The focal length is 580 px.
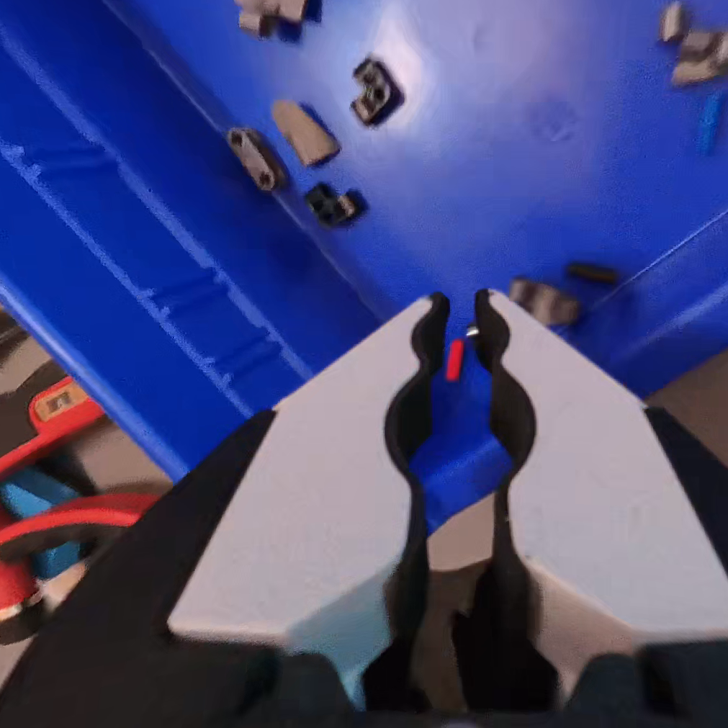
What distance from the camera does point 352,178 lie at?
20.6 centimetres

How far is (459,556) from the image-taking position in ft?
0.837

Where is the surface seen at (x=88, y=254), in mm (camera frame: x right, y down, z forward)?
(-68, -29, 165)

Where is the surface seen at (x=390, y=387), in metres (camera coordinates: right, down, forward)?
(0.006, 0.004, 0.100)

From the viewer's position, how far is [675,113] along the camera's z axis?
0.505ft

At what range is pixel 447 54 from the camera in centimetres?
17.6

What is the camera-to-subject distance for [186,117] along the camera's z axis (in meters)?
0.215

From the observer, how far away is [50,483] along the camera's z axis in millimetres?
316

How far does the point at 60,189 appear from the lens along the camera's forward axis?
0.557 ft

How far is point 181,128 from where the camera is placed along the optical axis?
0.210 metres

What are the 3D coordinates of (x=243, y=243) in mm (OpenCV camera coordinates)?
(-37, -40, 198)

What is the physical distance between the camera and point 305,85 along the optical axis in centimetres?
20.0
